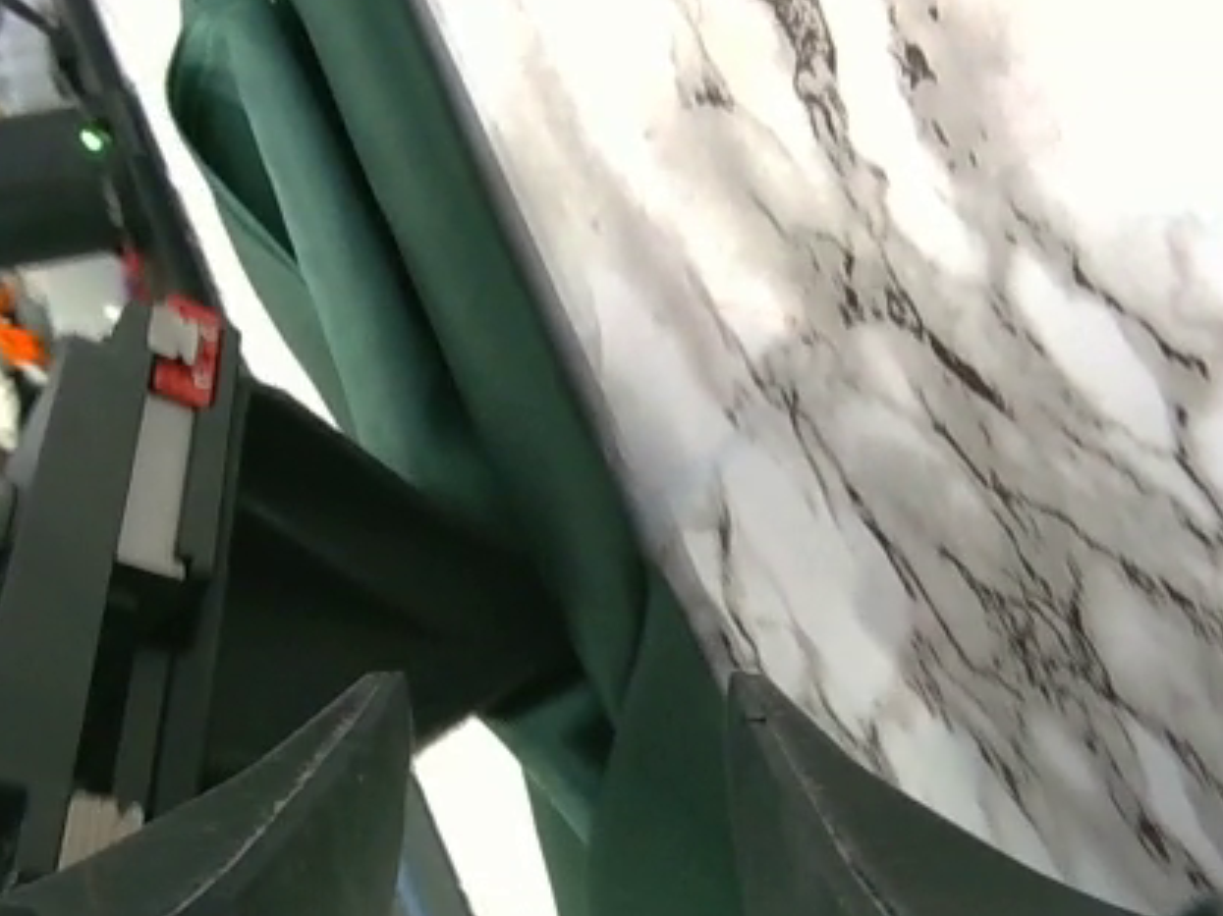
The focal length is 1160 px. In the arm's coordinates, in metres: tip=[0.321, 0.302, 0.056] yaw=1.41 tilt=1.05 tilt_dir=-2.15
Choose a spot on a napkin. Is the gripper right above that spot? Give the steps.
Napkin: at (446, 369)
Going straight down, the gripper lands at: (804, 609)
Gap right in the picture ≈ -0.080 m
Gap up in the picture ≈ 0.015 m
Picture right, in the arm's axes = (cos(yaw), sin(yaw)) = (cos(1.41), sin(1.41)) = (0.160, 0.987)
Picture up, in the arm's axes = (-sin(yaw), cos(yaw)) = (-0.987, 0.160)
Move = gap right × picture right + gap up × picture up = -0.080 × (0.160, 0.987) + 0.015 × (-0.987, 0.160) = (-0.028, -0.077) m
Target = tip + move = (0.321, 0.302) + (-0.028, -0.077) = (0.293, 0.225) m
Distance to move = √((-0.028)² + (-0.077)²) = 0.082 m
Lined up (within 0.02 m)? 0.082 ≥ 0.02, so no
